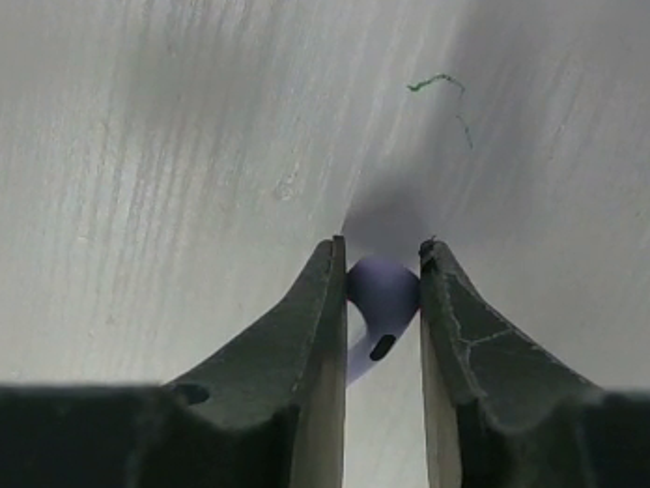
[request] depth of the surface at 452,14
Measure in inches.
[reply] 5.3 inches
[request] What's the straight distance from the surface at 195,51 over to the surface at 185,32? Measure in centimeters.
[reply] 0.4 centimeters
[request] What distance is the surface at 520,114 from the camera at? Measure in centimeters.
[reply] 14.0 centimeters
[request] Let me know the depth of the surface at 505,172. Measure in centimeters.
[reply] 14.5 centimeters
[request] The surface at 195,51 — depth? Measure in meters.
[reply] 0.144 meters
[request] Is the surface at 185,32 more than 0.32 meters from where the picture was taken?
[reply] no
